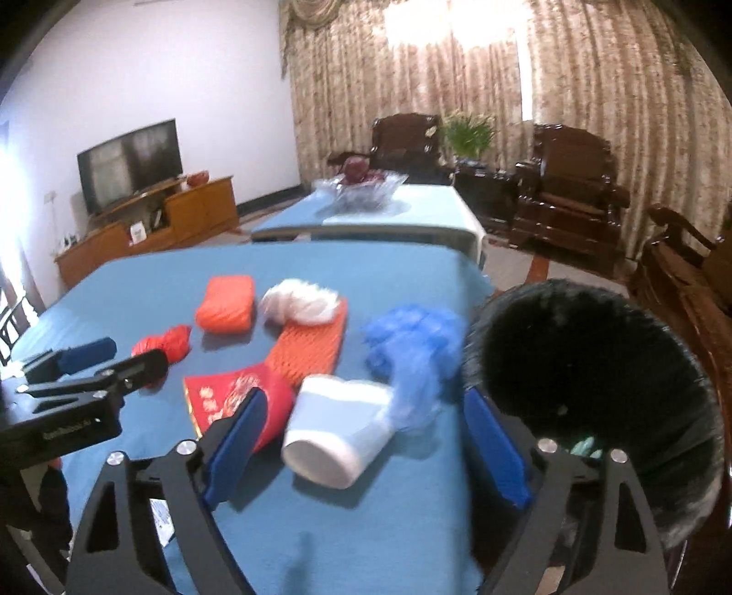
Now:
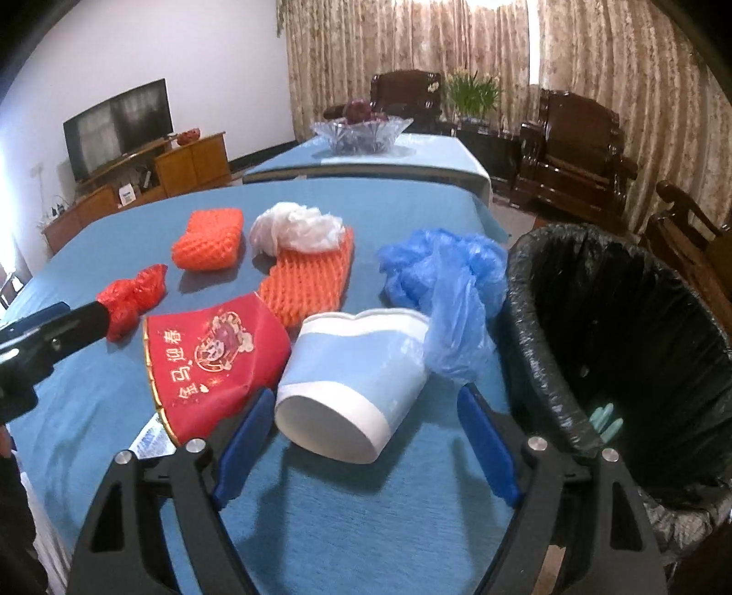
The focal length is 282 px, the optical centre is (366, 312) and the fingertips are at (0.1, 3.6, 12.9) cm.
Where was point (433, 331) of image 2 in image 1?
[394, 397]
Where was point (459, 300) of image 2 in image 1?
[416, 373]
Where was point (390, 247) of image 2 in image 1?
[371, 324]
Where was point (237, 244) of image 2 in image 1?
[250, 311]
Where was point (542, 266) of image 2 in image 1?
[508, 325]
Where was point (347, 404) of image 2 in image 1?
[334, 447]
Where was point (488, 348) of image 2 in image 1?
[438, 411]
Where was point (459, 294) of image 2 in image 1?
[415, 371]
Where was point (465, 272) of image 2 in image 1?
[424, 349]
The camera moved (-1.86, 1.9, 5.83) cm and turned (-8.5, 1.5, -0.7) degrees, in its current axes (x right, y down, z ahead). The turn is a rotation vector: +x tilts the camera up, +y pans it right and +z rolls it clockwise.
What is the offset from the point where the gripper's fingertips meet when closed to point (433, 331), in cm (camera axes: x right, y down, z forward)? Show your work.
Match in image 1: (394, 397)
Lens distortion: small
With the camera's turn undone = (394, 397) rotated by (8.5, -1.5, 0.7) degrees = (385, 353)
Shift in x = 385 − 433 = -48 px
Pixels from centre = 385 − 366 = 19 px
Depth = (focal length × move right − pixels from centre × move ahead) ÷ shift = (282 × (-1.86) − 19 × 5.83) ÷ (-48) = (-524.52 − 110.77) ÷ (-48) = -635.29 ÷ (-48) = 13.2 cm
Right of the camera = (x − centre x) × depth ÷ focal length = (433 − 366) × 13.2 ÷ 282 = 3.1 cm
Down from the camera = (y − centre y) × depth ÷ focal length = (331 − 312) × 13.2 ÷ 282 = 0.9 cm
Offset = (right, down, depth) − fingertips = (3.1, 0.9, 13.2) − (0.1, 3.6, 12.9) = (3.0, -2.7, 0.3) cm
Would the fingertips close on that exact spot? no
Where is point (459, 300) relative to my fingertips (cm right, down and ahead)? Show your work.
Match in image 1: (416, 373)
Lens distortion: small
With the camera's turn undone = (416, 373) rotated by (8.5, -1.5, 0.7) degrees = (407, 331)
Shift in x = 407 − 459 = -52 px
Pixels from centre = 407 − 366 = 41 px
Depth = (focal length × move right − pixels from centre × move ahead) ÷ shift = (282 × (-1.86) − 41 × 5.83) ÷ (-52) = (-524.52 − 239.03) ÷ (-52) = -763.55 ÷ (-52) = 14.7 cm
Right of the camera ≈ 5.0 cm
Down from the camera ≈ -0.6 cm
Offset = (right, down, depth) − fingertips = (5.0, -0.6, 14.7) − (0.1, 3.6, 12.9) = (4.9, -4.2, 1.8) cm
Would the fingertips close on that exact spot? no
